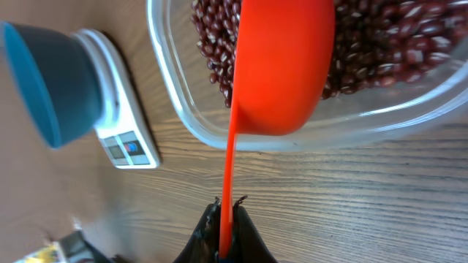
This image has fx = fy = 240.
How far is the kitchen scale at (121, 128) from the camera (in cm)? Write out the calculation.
Actual size ≈ 21.3 cm
Opposite edges: (83, 29), (136, 168)
Apparent size = √((136 − 83)² + (168 − 29)²) = 149 px
Depth = focal length × actual size / apparent size = 240 × 21.3 / 149 = 34.3 cm
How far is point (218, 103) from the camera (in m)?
0.238
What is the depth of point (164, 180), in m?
0.362
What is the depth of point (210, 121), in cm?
25.3
